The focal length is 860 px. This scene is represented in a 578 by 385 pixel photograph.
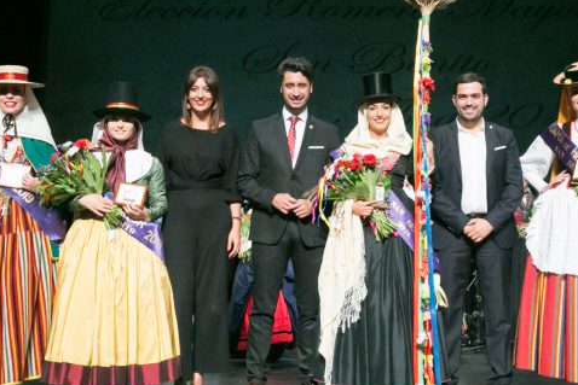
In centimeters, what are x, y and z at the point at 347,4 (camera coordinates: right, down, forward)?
(51, -163, 742)

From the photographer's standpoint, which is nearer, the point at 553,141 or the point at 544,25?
the point at 553,141

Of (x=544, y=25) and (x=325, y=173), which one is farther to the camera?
(x=544, y=25)

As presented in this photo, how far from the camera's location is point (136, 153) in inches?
162

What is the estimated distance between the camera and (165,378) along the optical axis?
392cm

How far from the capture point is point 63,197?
4006mm

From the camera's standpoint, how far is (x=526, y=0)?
284 inches

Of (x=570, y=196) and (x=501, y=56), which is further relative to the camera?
(x=501, y=56)

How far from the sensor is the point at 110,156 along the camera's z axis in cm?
410

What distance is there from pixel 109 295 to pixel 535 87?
456cm

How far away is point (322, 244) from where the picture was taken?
399cm

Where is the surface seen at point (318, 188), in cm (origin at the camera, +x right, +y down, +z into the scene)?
(14, -2, 395)

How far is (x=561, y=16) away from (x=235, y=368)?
4001 millimetres

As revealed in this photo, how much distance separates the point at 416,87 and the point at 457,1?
3794mm

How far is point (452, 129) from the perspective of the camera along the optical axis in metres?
4.06

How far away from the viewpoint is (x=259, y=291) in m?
4.01

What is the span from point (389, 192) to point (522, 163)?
751 mm

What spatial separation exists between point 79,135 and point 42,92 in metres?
0.47

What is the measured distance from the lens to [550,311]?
12.8 ft

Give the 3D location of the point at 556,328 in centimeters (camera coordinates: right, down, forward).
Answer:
(122, 62, 388)

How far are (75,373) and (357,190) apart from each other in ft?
4.80
